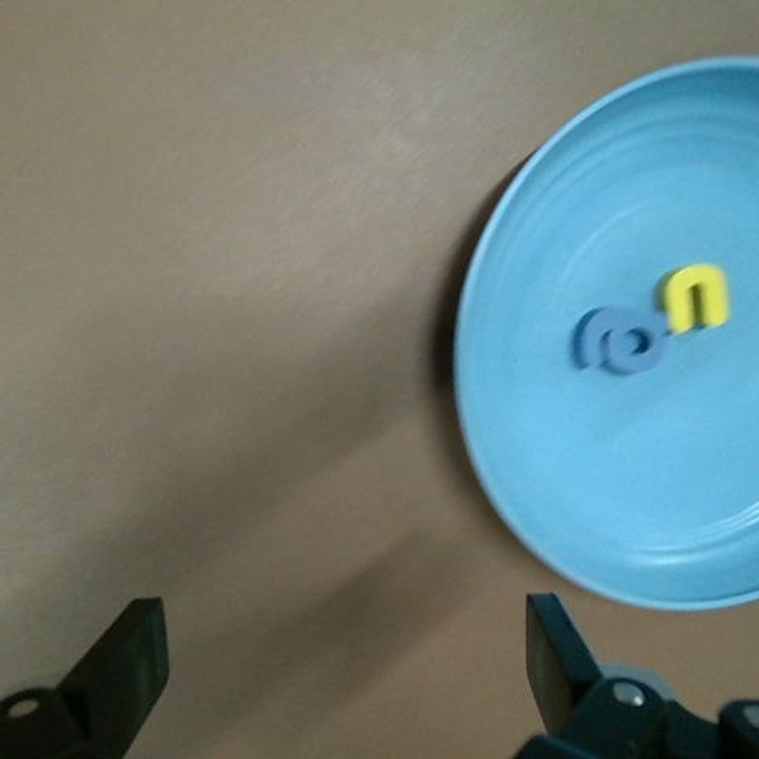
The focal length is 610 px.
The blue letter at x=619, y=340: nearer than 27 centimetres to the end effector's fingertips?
Yes.
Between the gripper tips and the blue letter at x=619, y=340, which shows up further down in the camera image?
The gripper tips.
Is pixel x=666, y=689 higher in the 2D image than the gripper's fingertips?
No.
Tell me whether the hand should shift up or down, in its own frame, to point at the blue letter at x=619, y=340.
Up.
